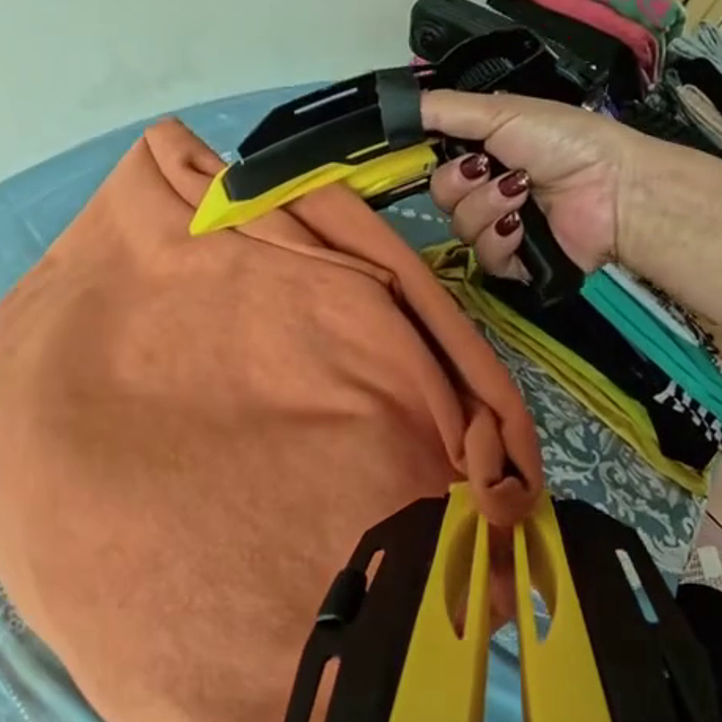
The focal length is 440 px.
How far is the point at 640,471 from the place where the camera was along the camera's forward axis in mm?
455

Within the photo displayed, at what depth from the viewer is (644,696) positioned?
0.147 ft

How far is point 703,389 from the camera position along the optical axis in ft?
1.30

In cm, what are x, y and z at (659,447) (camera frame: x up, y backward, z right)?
(-9.2, -46.5, 37.5)

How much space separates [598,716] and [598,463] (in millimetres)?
478

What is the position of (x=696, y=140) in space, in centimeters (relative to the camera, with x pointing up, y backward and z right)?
(53.9, -73.9, 64.5)

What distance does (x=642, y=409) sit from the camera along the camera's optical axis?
0.48 meters

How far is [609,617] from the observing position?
0.205 feet

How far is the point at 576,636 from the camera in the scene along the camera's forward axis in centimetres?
6.1

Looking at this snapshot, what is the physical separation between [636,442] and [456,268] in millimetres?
340

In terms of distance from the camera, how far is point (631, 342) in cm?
46.3

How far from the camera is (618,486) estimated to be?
432 millimetres

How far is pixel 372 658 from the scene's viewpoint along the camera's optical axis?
6.6 cm

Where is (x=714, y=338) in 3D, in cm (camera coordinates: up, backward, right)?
(5.2, -39.3, 38.2)
